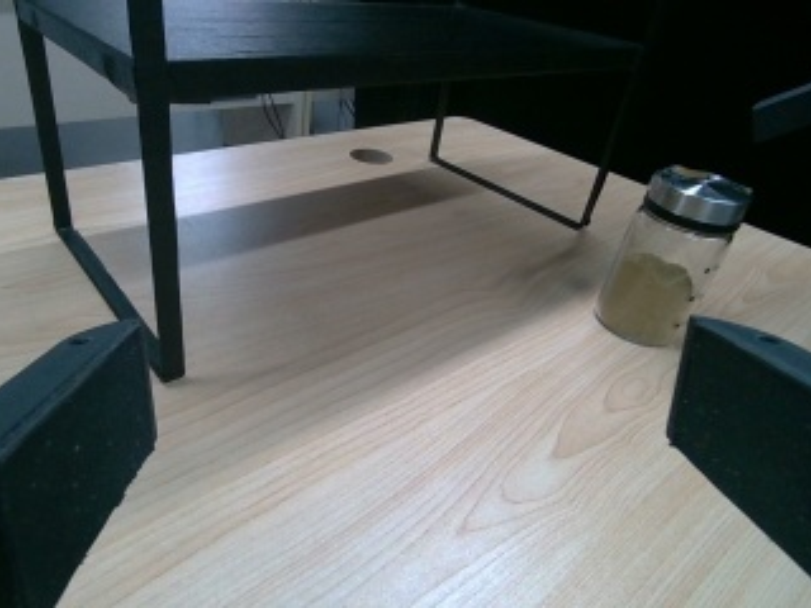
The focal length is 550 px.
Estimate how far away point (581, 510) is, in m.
0.33
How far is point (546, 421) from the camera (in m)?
0.39
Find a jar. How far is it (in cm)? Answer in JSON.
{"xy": [672, 257], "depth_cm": 42.2}
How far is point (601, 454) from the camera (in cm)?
36.4
